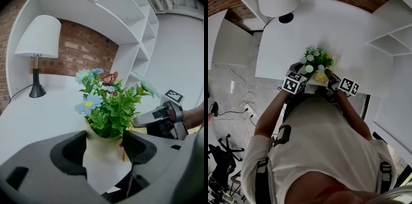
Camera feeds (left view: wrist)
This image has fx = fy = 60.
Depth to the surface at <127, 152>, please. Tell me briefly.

0.093 m, roughly.

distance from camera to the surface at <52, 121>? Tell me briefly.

I'd estimate 0.167 m.

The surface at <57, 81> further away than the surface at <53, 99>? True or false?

True

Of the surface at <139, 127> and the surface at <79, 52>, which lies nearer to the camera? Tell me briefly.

The surface at <139, 127>, I think.

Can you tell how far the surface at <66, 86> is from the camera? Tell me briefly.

Roughly 0.439 m.

